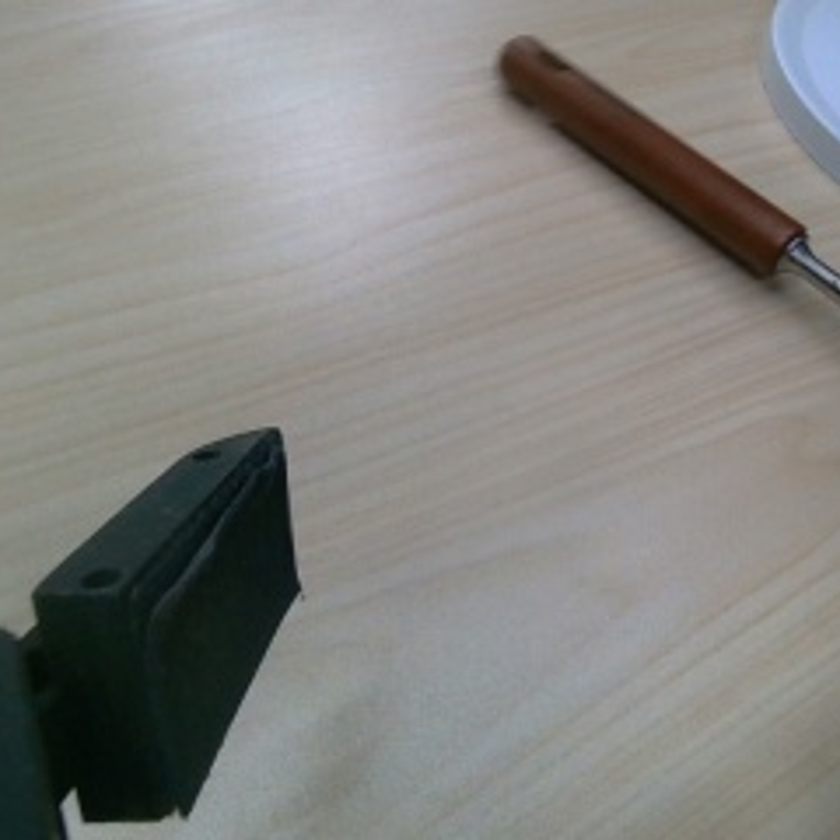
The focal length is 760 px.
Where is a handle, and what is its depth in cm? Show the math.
Pixel: (617, 131)
Endpoints: (629, 175), (662, 130)
Apparent size = √((662 - 629)² + (175 - 130)²) = 56 px
Physical size ≈ 1.7 cm
Depth = focal length · physical size / apparent size = 760 · 1.7 / 56 = 23.1 cm
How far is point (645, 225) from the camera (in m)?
0.235
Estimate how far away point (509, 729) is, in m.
0.147
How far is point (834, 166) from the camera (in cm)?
25.8
